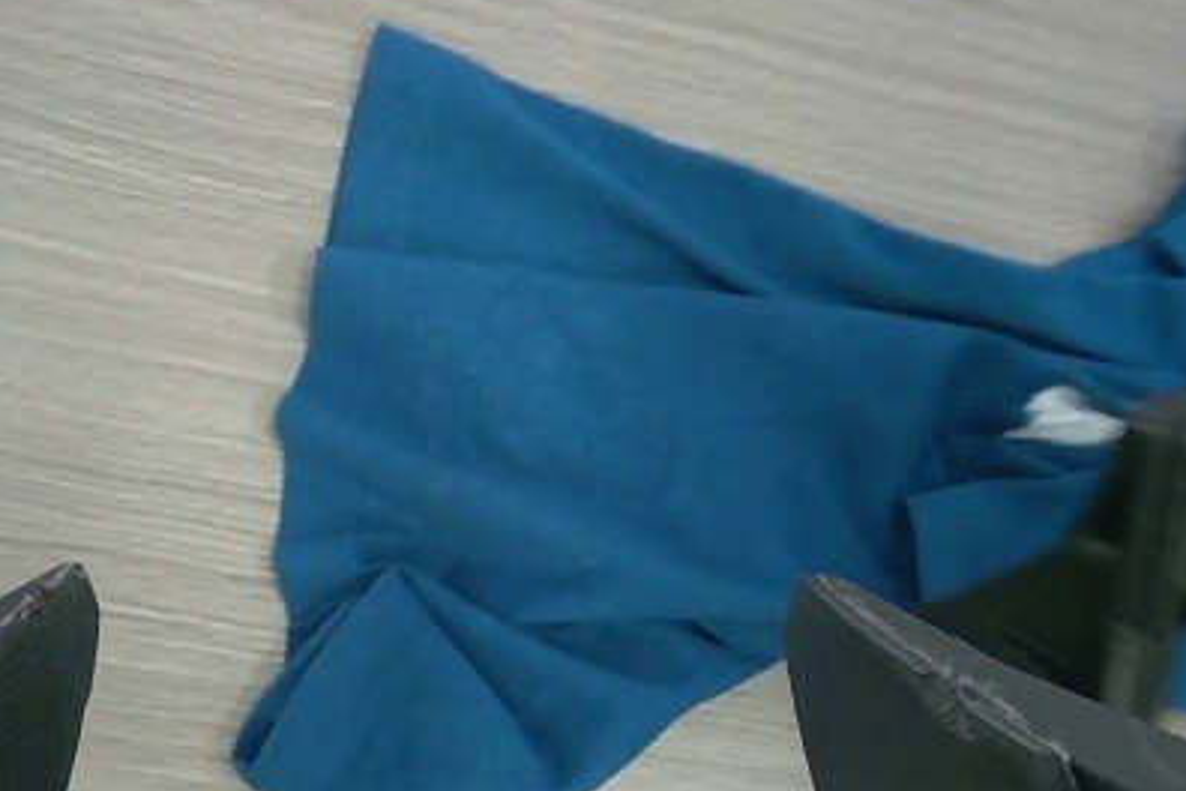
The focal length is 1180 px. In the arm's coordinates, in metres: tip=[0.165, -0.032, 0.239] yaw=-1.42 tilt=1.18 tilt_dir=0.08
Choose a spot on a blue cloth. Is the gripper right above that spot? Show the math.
Blue cloth: at (627, 385)
Spot straight below the gripper: (333, 730)
Offset right in the image ≈ 0.098 m
Offset up in the image ≈ 0.120 m
Image right, in the arm's axes = (cos(yaw), sin(yaw)) = (cos(-1.42), sin(-1.42)) = (0.150, -0.989)
Image up, in the arm's axes = (-sin(yaw), cos(yaw)) = (0.989, 0.150)
Move = offset right * image right + offset up * image up = 0.098 * (0.150, -0.989) + 0.120 * (0.989, 0.150) = (0.133, -0.079) m
Target = tip + move = (0.165, -0.032) + (0.133, -0.079) = (0.298, -0.111) m
Distance to move = sqrt(0.133^2 + (-0.079)^2) = 0.155 m
Lined up (within 0.02 m)? 0.155 >= 0.02, so no
